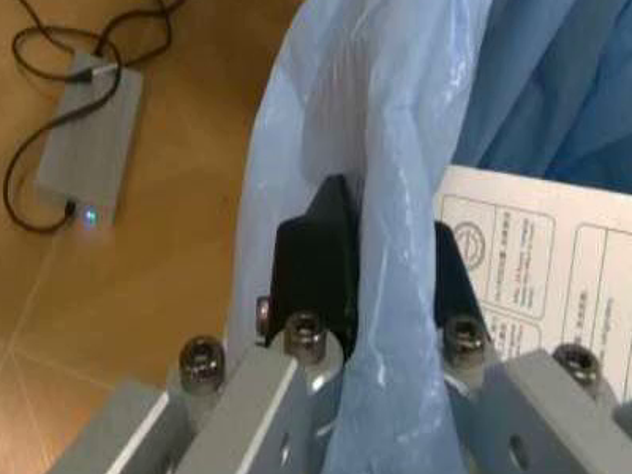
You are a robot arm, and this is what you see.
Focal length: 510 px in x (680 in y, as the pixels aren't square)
> Would you say the point at (11, 451) lies more than 110 cm from where the camera is? Reply YES or NO.
NO
> Would you say the point at (122, 5) lies more than 200 cm from where the camera is? Reply YES or NO.
NO
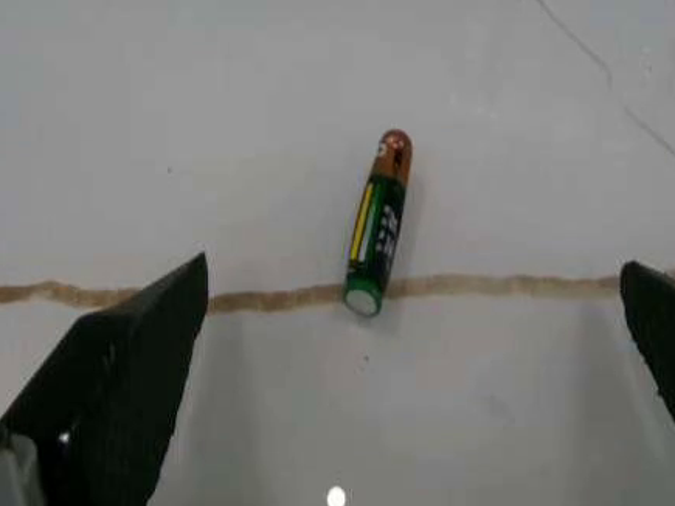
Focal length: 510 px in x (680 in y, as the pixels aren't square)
> Would you say the point at (273, 128) lies more than 7 cm from where the camera is? Reply YES or NO.
YES
> Would you say the point at (598, 301) lies more than 20 cm from where the camera is? Reply YES or NO.
NO
